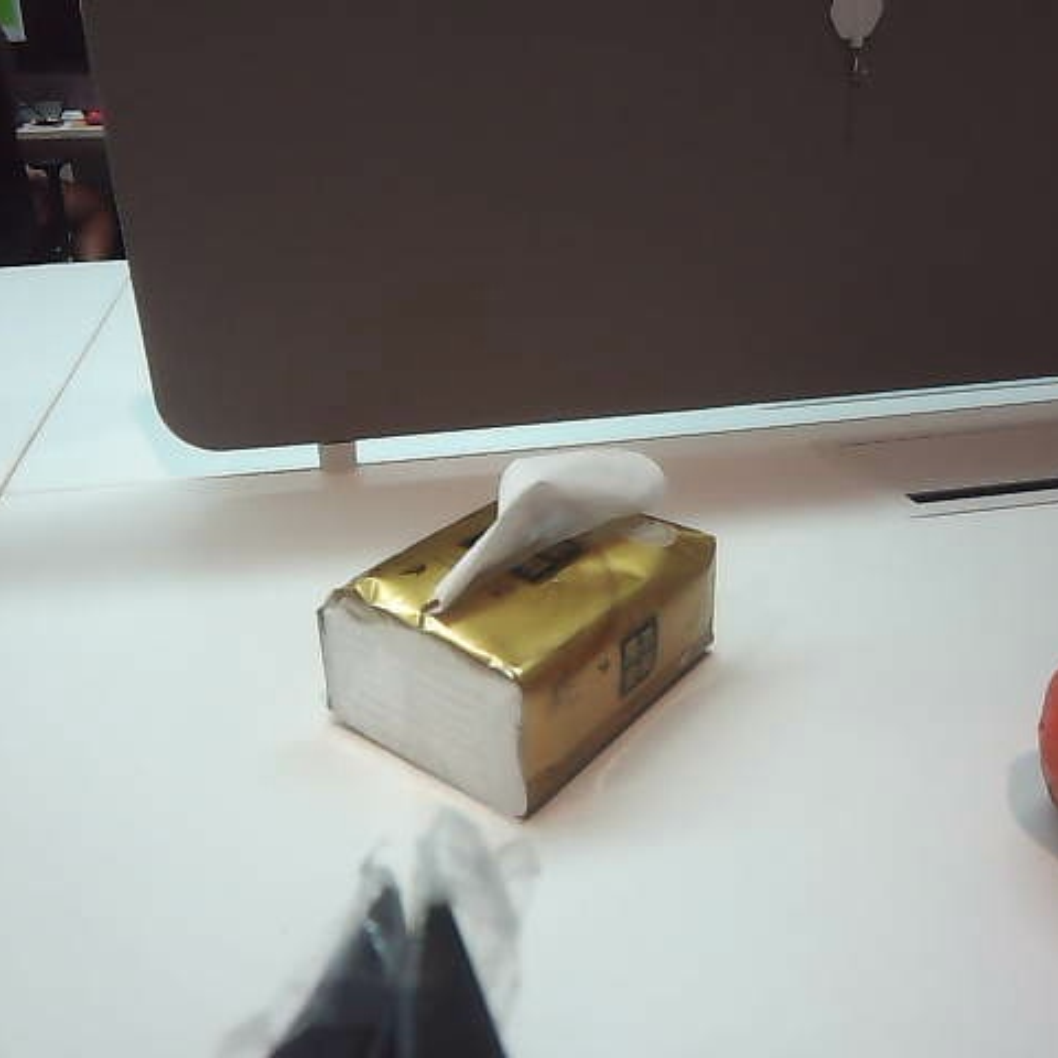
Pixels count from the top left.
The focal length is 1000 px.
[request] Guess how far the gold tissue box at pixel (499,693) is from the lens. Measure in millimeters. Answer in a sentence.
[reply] The gold tissue box at pixel (499,693) lies at roughly 328mm from the camera.
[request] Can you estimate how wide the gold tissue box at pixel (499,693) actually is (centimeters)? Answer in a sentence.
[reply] The width of the gold tissue box at pixel (499,693) is 13.5cm.
